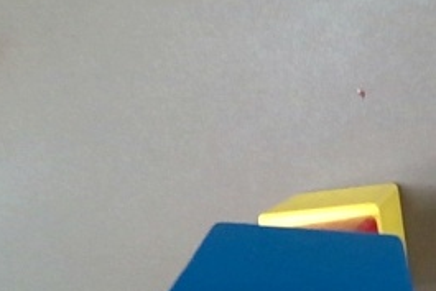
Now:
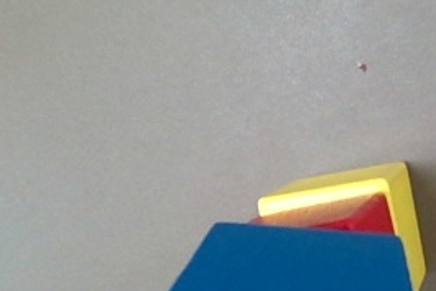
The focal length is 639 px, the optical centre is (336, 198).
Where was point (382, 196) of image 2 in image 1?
[372, 219]
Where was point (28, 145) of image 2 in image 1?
[43, 146]
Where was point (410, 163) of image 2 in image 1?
[401, 185]
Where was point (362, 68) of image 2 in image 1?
[361, 94]
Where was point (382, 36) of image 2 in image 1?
[381, 66]
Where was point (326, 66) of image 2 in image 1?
[328, 90]
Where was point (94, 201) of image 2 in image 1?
[103, 202]
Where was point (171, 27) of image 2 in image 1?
[184, 44]
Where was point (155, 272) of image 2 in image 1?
[158, 271]
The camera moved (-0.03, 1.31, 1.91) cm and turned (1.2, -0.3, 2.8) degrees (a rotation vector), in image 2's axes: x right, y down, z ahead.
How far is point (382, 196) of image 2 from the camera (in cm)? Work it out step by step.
Same point in image 1: (372, 219)
Lens distortion: small
With the camera's turn undone = (372, 219) rotated by (-1.2, 0.3, -2.8) degrees = (377, 231)
Disparity in y = 231 - 196 = 35 px
Pixels from centre = 231 - 198 = 33 px
Depth = (focal length * move down - pixels from centre * move ahead) / disparity = (639 * 1.31 - 33 * 1.91) / 35 = (837.09 - 63.03) / 35 = 774.06 / 35 = 22.1 cm
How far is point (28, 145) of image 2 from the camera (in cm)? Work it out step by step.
Same point in image 1: (43, 146)
Lens distortion: small
With the camera's turn undone = (43, 146) rotated by (-1.2, 0.3, -2.8) degrees = (46, 174)
Disparity in y = 174 - 145 = 29 px
Pixels from centre = 174 - 198 = -24 px
Depth = (focal length * move down - pixels from centre * move ahead) / disparity = (639 * 1.31 - (-24) * 1.91) / 29 = (837.09 - (-45.84)) / 29 = 882.93 / 29 = 30.4 cm
